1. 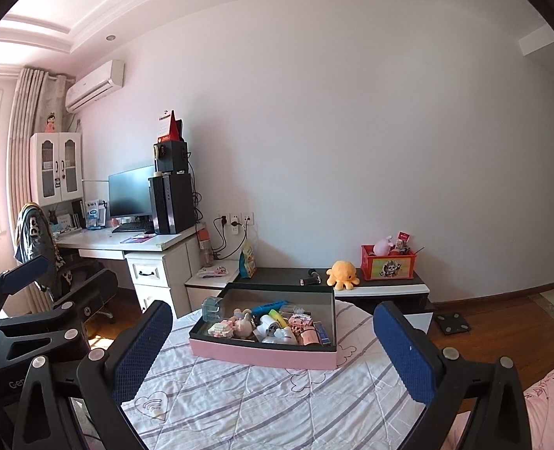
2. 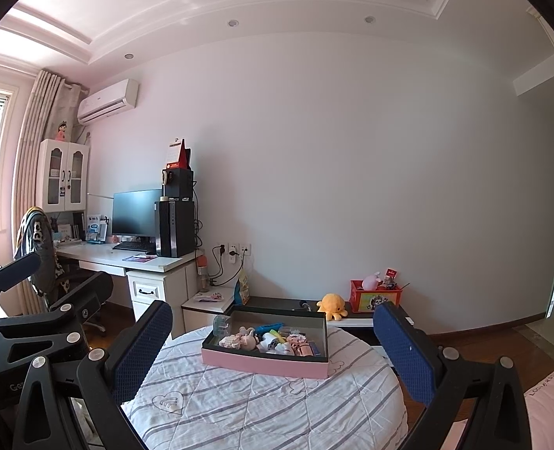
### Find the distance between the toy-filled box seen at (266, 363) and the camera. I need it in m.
Approx. 0.45m

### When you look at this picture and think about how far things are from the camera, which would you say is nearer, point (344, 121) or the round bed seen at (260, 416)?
The round bed seen at (260, 416)

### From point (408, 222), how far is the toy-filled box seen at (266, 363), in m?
Approx. 1.54m

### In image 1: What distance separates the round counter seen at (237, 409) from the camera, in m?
Approx. 0.29m

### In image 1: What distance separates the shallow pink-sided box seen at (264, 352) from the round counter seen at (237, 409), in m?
Approx. 0.12m

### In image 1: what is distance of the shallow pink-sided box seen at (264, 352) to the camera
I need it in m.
Approx. 0.39m

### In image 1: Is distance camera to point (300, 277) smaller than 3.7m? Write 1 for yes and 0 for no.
1

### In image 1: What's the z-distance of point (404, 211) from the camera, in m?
Approx. 1.48m

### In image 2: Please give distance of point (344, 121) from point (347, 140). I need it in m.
Approx. 0.15m

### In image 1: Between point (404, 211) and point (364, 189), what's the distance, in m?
Approx. 0.33m

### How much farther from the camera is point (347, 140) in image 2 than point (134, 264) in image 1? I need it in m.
0.38m

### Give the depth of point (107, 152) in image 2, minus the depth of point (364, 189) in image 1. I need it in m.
0.40m

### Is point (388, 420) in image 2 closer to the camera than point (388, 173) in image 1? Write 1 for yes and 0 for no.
1

